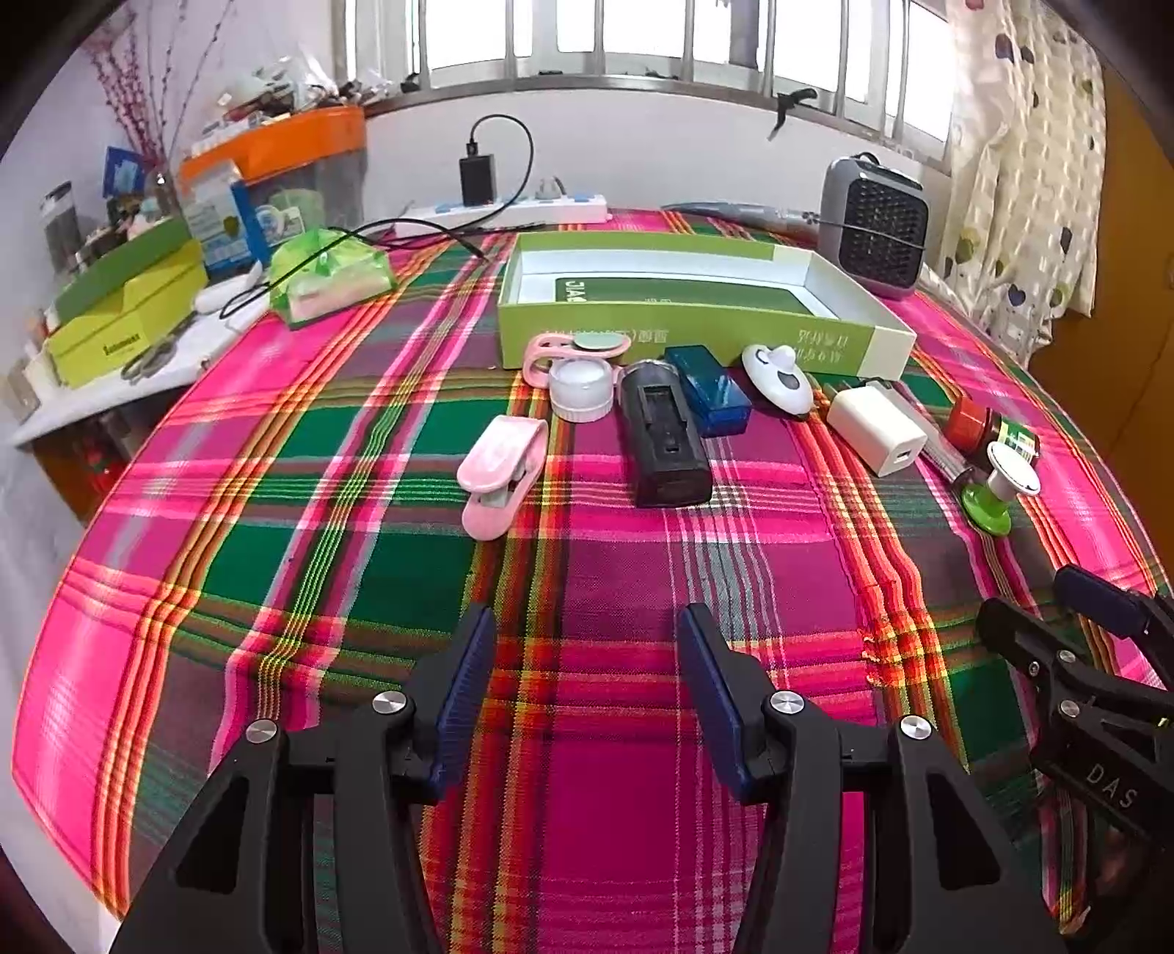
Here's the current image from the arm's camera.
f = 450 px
Q: Is the bottle at x=972, y=428 the wrong answer to 'which is more to the left in this image, the bottle at x=972, y=428 or the clip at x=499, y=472?'
A: yes
Q: Suppose the image is cut in two down the middle and only the left piece is saved. Is the bottle at x=972, y=428 in the saved piece?
A: no
